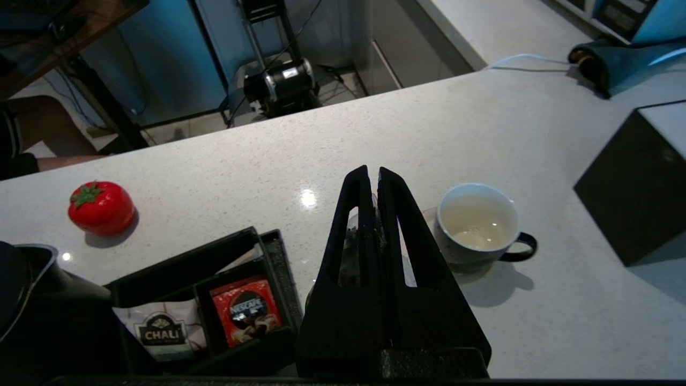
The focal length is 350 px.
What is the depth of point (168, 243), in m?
0.508
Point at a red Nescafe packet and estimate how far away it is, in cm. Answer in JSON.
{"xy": [248, 311], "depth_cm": 40.4}
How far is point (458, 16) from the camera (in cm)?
77.4
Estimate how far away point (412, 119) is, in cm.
61.3
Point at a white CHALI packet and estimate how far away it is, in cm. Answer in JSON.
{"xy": [161, 332], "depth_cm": 37.7}
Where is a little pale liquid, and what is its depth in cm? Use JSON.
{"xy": [474, 223], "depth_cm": 40.8}
